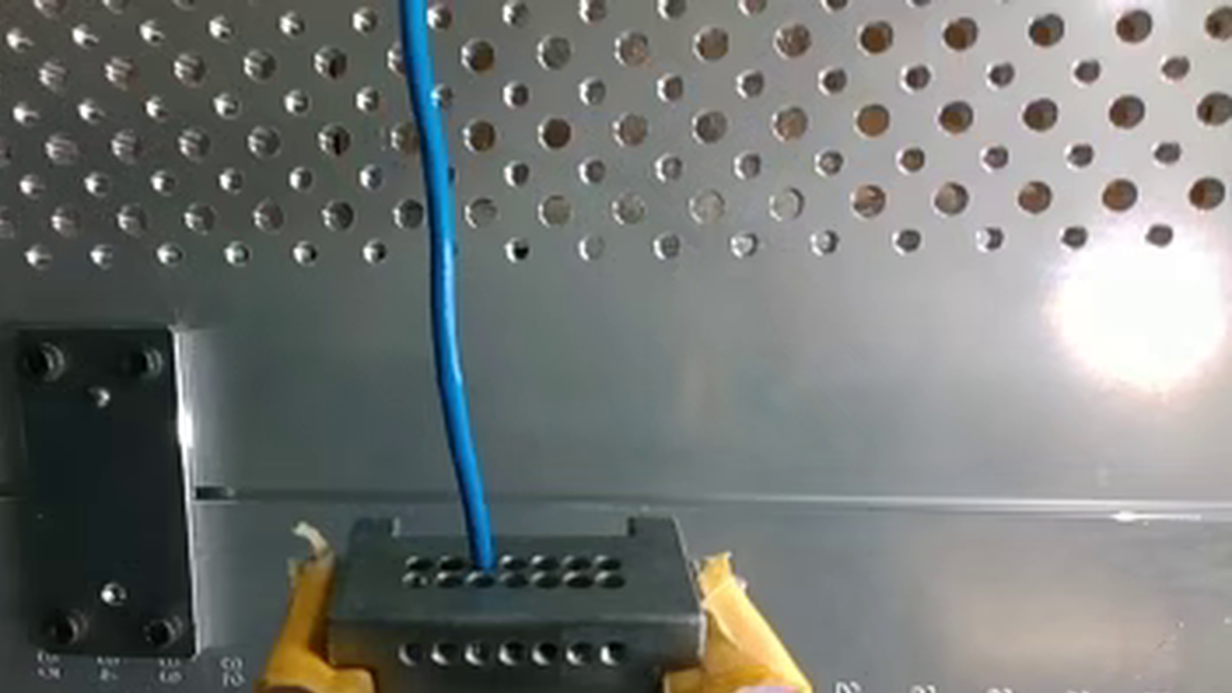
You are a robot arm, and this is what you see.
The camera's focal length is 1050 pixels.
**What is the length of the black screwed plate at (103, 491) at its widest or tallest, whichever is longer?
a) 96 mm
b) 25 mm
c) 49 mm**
a) 96 mm

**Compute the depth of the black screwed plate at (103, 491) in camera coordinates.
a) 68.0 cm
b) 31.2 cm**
b) 31.2 cm

